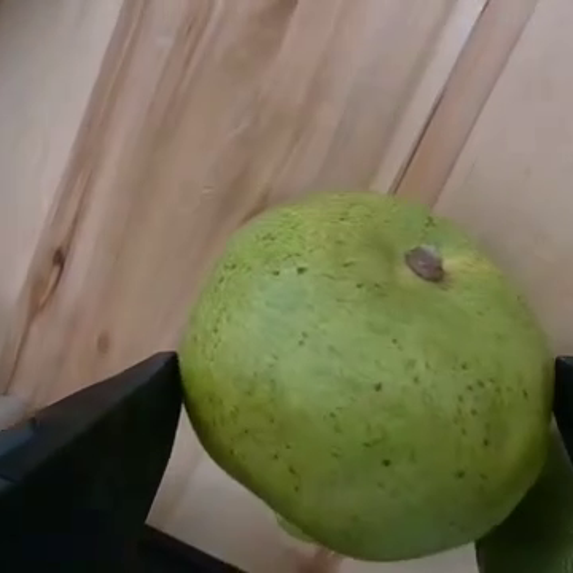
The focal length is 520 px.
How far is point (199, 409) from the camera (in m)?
0.092
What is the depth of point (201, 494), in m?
0.166
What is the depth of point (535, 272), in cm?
14.3
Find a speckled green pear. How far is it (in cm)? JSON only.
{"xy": [360, 350], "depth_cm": 8.0}
